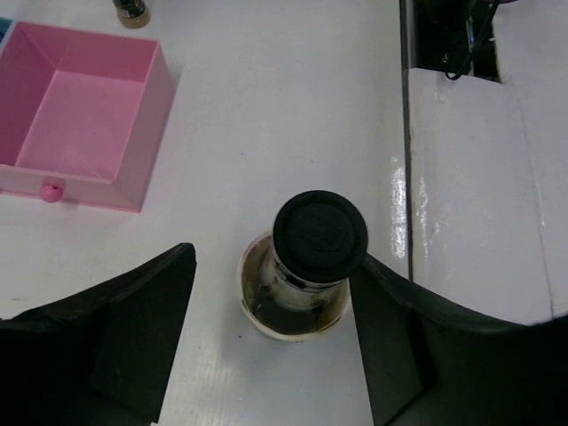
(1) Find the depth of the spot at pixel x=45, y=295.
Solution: Roughly 33.2 centimetres.
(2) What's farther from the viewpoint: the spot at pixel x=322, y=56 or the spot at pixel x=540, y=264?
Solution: The spot at pixel x=322, y=56.
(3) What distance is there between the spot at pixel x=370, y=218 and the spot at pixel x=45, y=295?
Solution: Roughly 33.5 centimetres.
